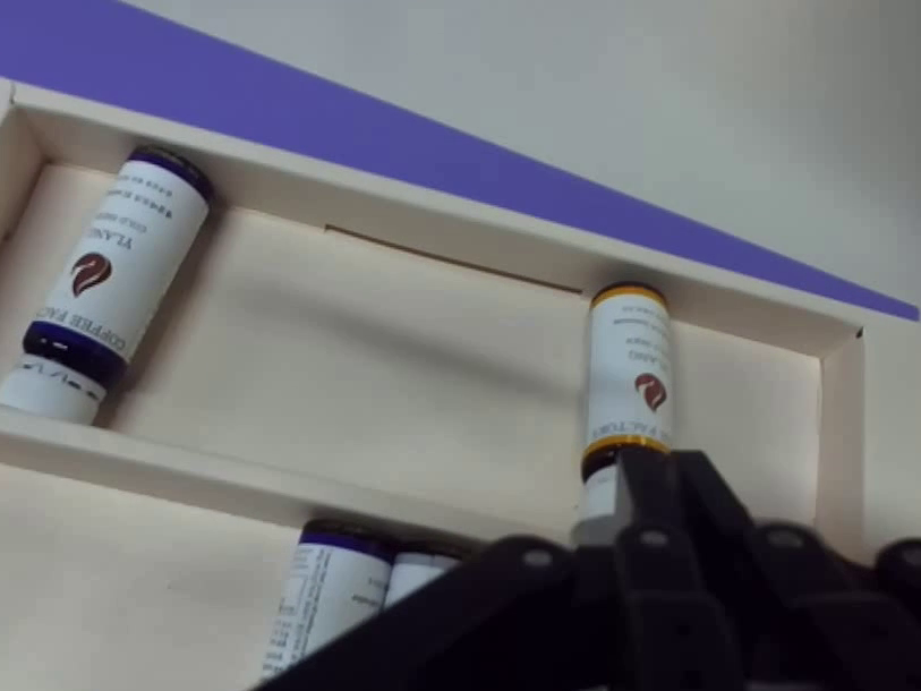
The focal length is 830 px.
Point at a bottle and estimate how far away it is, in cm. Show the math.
Position in the image: (91, 321)
Opposite edges: (39, 414), (184, 160)
Size in the image = sqrt((184 - 39)^2 + (414 - 160)^2) = 292 px
Real size ≈ 7.6 cm
Distance from the camera = focal length * real size / size in the image = 830 * 7.6 / 292 = 21.6 cm
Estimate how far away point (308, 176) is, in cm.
22.8
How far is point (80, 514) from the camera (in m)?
0.210
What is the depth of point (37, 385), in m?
0.199
